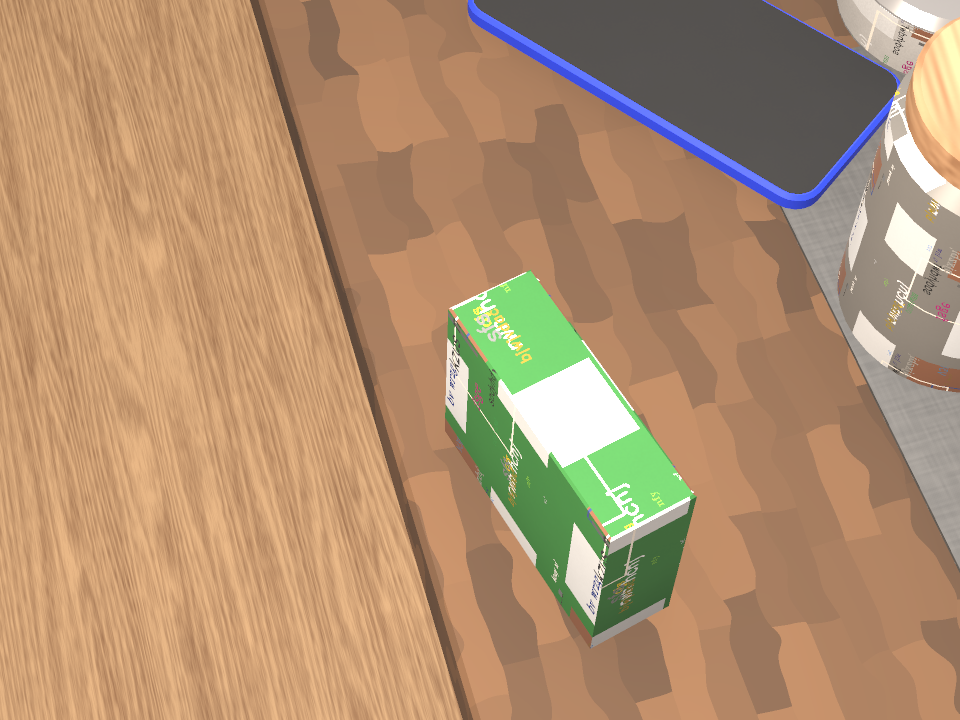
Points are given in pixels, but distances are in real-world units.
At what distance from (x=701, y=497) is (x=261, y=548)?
804 mm

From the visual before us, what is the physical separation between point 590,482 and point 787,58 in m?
0.24

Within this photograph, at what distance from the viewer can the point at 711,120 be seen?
0.73 meters

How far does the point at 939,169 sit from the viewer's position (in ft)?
1.95

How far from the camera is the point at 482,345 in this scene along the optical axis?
1.949 ft

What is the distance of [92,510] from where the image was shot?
1.43 metres

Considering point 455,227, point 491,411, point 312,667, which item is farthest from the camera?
point 312,667

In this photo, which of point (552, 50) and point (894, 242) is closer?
point (894, 242)

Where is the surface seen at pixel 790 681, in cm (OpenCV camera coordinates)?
(9.8, 10.1, 62.0)

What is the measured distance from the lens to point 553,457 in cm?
57.4

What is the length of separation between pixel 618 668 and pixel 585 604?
0.092 feet

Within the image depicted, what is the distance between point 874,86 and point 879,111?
1.2 centimetres

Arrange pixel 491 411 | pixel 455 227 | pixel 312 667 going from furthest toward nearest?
1. pixel 312 667
2. pixel 455 227
3. pixel 491 411

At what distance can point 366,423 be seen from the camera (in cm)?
147.7

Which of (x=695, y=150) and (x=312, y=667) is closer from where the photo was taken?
(x=695, y=150)

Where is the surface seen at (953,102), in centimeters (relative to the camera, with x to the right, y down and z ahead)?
(14.3, -7.8, 59.5)

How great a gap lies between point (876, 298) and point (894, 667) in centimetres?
12.2

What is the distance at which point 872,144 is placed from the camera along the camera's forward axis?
0.73m

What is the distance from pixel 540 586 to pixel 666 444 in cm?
6.9

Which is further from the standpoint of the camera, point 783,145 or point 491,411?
point 783,145

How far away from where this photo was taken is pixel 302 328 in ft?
4.99

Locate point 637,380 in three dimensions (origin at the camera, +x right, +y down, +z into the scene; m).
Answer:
(0.054, 0.007, 0.678)

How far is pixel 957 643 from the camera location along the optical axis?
0.63 meters
